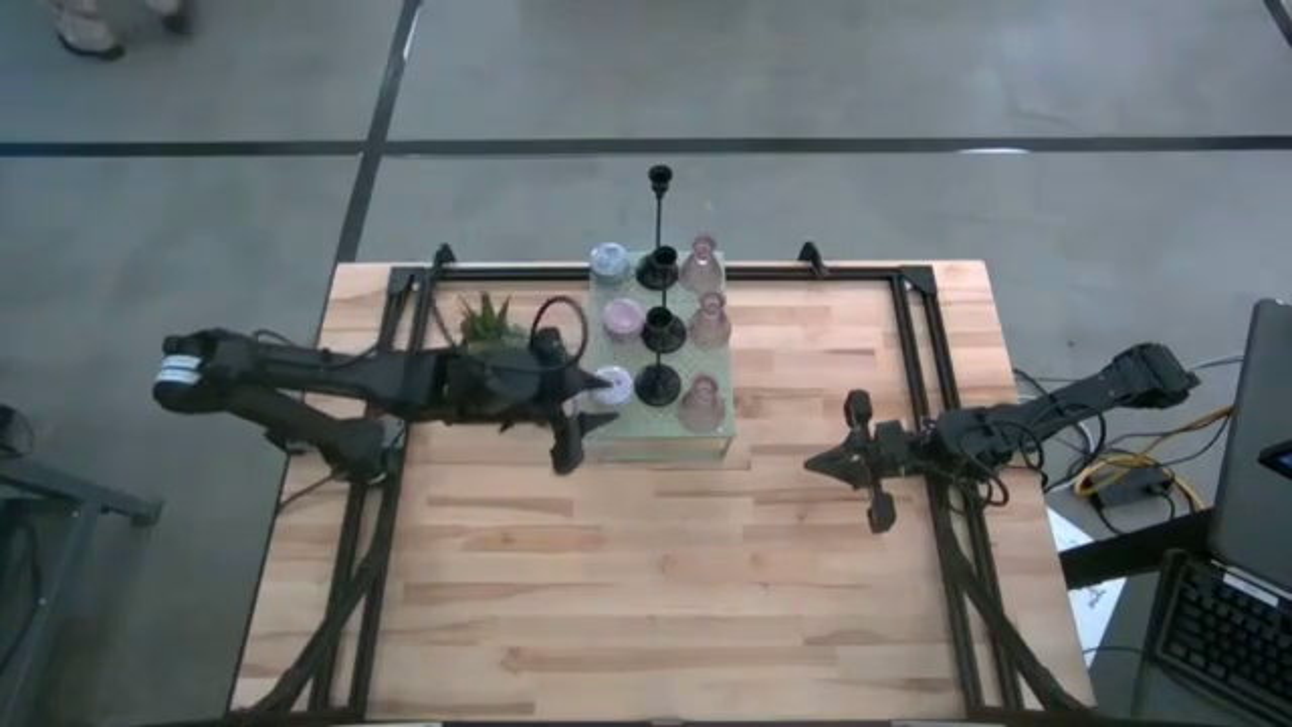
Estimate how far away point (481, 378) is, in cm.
65.9
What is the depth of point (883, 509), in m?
0.812
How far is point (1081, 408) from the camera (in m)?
0.828
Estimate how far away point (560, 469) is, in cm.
75.5
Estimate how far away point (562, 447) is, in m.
0.746
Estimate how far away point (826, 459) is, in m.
0.874
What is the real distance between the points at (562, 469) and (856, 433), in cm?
40.3
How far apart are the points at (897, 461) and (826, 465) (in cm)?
10.1
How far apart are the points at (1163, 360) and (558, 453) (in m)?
0.807
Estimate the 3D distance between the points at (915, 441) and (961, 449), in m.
0.086
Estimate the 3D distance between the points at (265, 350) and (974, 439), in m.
0.807
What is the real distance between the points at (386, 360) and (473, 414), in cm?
11.0
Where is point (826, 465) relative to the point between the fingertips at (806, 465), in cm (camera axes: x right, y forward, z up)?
2.4, -1.3, 0.2
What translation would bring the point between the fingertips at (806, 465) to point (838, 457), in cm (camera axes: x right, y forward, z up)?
4.4, -0.2, 1.1
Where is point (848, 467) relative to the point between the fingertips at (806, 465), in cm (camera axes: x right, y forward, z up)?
5.1, -2.4, 0.1
